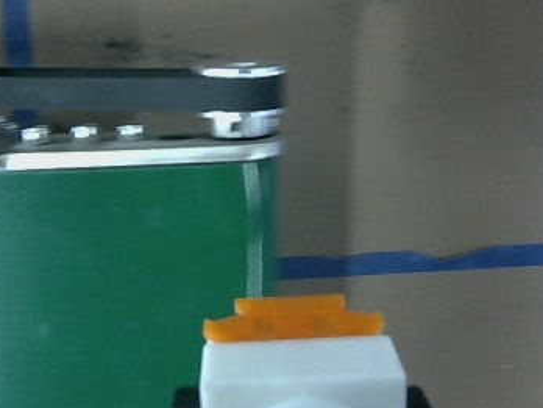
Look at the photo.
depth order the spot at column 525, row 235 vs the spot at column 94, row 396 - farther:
the spot at column 525, row 235
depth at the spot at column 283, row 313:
17 cm
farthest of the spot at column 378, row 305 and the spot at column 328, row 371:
the spot at column 378, row 305
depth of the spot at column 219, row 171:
22 cm
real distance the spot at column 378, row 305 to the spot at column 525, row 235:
7 cm
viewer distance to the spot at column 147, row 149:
21 cm
